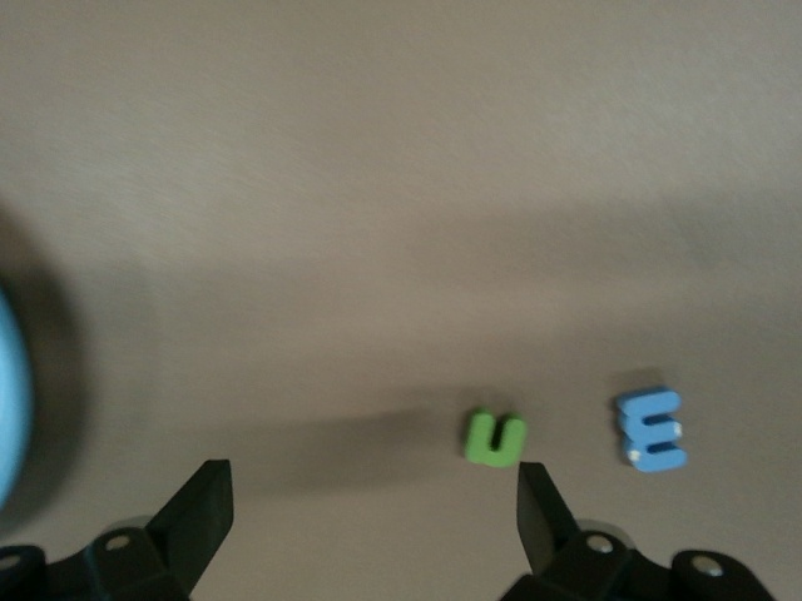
the blue plate at (x=15, y=369) forward separation from the fingertips along the approach axis	1 inch
the blue plate at (x=15, y=369) left or right of hand	Left
